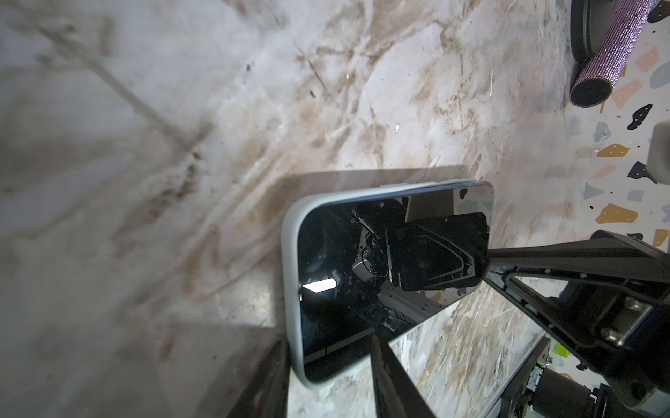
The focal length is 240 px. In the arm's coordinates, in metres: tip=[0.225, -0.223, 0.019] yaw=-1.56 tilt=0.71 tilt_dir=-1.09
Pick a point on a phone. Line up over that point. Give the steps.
Phone: pixel (385, 250)
Spot straight below the gripper: (324, 352)
Error right in the picture ≈ 0.035 m
Error up in the picture ≈ 0.034 m
Picture right, in the arm's axes = (cos(yaw), sin(yaw)) = (cos(-1.56), sin(-1.56)) = (0.011, -1.000)
Picture up, in the arm's axes = (-sin(yaw), cos(yaw)) = (1.000, 0.011)
Move = error right × picture right + error up × picture up = 0.035 × (0.011, -1.000) + 0.034 × (1.000, 0.011) = (0.034, -0.035) m
Goal = tip + move = (0.225, -0.223) + (0.034, -0.035) = (0.259, -0.258) m
Distance to move = √(0.034² + (-0.035)²) = 0.049 m
Lined up already (within 0.02 m)? 0.049 ≥ 0.02, so no
